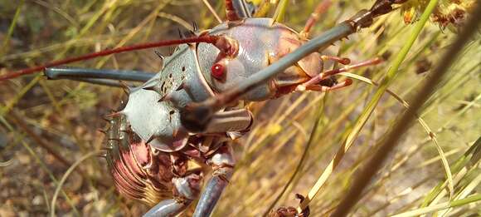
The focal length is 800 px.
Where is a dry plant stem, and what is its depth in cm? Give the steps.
Position in the image: (300, 160)
Opposite edges: (266, 215), (324, 96)
Size in the image = √((324 - 266)² + (215 - 96)²) = 132 px
Physical size ≈ 1.5 cm
Distance = focal length · physical size / size in the image = 800 · 1.5 / 132 = 9.1 cm
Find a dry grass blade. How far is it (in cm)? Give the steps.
Position in the image: (420, 122)
Opposite edges: (347, 72), (454, 190)
Size in the image = √((454 - 347)² + (190 - 72)²) = 159 px
Physical size ≈ 1.7 cm
Distance = focal length · physical size / size in the image = 800 · 1.7 / 159 = 8.6 cm
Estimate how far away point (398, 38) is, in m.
0.106
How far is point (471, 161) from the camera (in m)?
0.085
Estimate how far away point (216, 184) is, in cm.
9.6
